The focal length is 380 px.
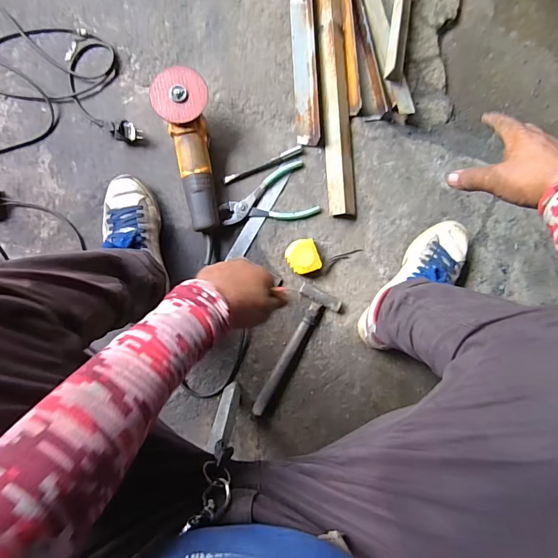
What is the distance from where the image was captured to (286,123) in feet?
2.494

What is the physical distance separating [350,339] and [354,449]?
36.8 centimetres

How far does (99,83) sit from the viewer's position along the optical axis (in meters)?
0.735

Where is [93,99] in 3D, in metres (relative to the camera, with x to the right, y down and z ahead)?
(-0.372, -0.359, 0.732)

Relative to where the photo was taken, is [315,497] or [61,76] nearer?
[315,497]

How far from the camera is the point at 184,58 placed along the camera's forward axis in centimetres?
75.0

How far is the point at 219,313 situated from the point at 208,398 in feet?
1.494

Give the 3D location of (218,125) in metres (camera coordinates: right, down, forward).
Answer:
(-0.124, -0.313, 0.755)

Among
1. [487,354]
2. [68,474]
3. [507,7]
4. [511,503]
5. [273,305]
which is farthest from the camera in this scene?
[507,7]

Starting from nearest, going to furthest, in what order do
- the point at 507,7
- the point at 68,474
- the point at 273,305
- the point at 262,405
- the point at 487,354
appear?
1. the point at 68,474
2. the point at 487,354
3. the point at 273,305
4. the point at 262,405
5. the point at 507,7

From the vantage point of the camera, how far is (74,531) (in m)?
0.237

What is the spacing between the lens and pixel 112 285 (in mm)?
485

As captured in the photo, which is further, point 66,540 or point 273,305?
point 273,305

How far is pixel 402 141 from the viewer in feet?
2.582

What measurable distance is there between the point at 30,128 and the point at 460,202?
2.888 ft

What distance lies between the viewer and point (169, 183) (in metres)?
0.748

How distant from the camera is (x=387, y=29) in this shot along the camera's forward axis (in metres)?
0.750

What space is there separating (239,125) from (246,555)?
0.699 meters

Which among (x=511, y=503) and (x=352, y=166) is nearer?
(x=511, y=503)

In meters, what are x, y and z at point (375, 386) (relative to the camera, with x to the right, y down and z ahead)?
(0.185, 0.206, 0.758)

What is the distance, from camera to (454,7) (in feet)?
2.678

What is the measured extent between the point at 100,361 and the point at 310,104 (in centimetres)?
65.5

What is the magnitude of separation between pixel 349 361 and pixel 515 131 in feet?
1.619
